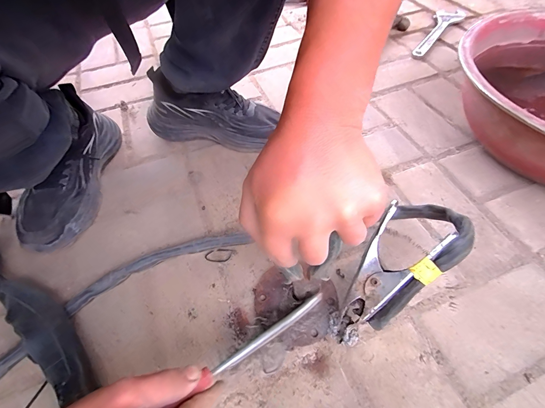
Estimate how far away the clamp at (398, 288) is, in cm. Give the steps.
Edges: (429, 204), (352, 343)
True size parallel to the image plane ≈ 18.3 cm
Size in the image = √((429 − 352)² + (343 − 204)²) = 159 px
Focal length ≈ 280 px
Depth = focal length × true size / size in the image = 280 × 18.3 / 159 = 32.2 cm
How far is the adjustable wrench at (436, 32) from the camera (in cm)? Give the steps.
Edges: (412, 55), (462, 10)
True size parallel to the image plane ≈ 17.9 cm
Size in the image = √((462 − 412)² + (55 − 10)²) = 67 px
Depth = focal length × true size / size in the image = 280 × 17.9 / 67 = 74.8 cm
